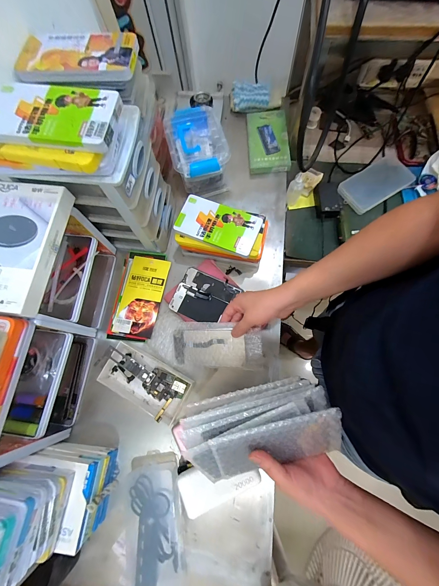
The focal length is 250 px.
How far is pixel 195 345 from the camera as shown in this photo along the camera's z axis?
1.614 feet

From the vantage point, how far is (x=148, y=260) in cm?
60.1

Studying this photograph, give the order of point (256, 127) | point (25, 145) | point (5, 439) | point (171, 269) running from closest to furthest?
1. point (25, 145)
2. point (5, 439)
3. point (171, 269)
4. point (256, 127)

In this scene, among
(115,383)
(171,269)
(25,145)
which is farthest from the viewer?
(171,269)

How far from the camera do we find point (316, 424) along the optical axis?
320mm

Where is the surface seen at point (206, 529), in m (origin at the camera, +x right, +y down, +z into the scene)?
(-0.025, 0.433, 0.454)

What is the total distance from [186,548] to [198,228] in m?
0.60

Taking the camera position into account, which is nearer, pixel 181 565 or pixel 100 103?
pixel 100 103

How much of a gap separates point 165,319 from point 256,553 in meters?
0.46

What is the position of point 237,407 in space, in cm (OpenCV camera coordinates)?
(2.5, 15.5, 33.5)

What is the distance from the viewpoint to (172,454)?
0.49 m

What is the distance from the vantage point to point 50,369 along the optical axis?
45.5 cm

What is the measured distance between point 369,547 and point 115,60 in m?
0.77

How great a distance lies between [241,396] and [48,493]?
305 millimetres

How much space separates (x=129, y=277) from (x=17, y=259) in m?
0.24

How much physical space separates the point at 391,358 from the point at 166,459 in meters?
0.45

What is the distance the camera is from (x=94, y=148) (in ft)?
1.09

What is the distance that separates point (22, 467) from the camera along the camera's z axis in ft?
1.29

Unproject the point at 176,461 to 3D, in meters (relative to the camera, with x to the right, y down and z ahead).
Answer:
(-0.085, 0.331, 0.487)

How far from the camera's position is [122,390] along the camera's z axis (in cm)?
51.4

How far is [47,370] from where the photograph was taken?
45.1 centimetres

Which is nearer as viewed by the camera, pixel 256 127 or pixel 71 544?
pixel 71 544
